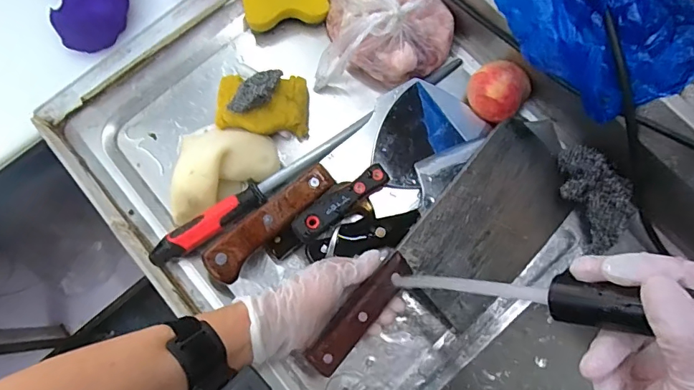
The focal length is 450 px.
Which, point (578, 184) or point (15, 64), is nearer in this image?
point (578, 184)

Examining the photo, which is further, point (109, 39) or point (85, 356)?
point (109, 39)

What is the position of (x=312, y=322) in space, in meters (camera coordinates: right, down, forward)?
(-0.032, 0.118, 0.415)

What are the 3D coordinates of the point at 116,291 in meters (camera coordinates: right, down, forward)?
(-0.592, 0.247, 1.152)

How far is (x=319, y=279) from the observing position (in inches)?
16.24

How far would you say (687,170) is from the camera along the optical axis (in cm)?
43.3

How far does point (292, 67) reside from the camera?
23.27 inches

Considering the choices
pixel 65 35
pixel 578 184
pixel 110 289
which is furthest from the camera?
pixel 110 289

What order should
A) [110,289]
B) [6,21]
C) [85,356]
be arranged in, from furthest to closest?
1. [110,289]
2. [6,21]
3. [85,356]

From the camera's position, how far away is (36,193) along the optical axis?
108.7 cm

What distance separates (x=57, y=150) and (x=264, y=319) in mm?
334

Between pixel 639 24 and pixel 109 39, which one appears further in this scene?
pixel 109 39

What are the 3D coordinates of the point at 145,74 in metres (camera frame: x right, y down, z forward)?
(-0.256, -0.152, 0.568)

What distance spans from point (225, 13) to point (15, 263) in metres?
0.982

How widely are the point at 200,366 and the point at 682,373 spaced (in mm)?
309

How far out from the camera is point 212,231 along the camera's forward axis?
494 millimetres

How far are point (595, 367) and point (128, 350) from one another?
1.020 feet

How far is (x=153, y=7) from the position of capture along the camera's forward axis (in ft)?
1.910

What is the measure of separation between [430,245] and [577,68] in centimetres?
21.5

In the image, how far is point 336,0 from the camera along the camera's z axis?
546 mm

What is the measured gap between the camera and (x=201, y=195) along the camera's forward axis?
0.507 meters

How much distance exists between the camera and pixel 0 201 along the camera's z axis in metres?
1.040

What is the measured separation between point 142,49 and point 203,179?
18.9 centimetres
